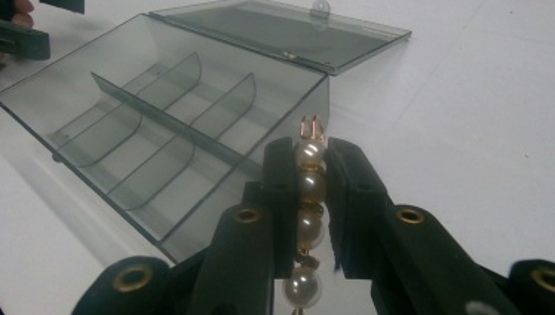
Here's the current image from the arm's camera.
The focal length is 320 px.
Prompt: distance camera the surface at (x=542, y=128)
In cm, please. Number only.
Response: 18.5

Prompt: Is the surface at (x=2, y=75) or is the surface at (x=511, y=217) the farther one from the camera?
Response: surface at (x=2, y=75)

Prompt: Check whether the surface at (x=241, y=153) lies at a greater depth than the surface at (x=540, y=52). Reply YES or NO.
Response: NO

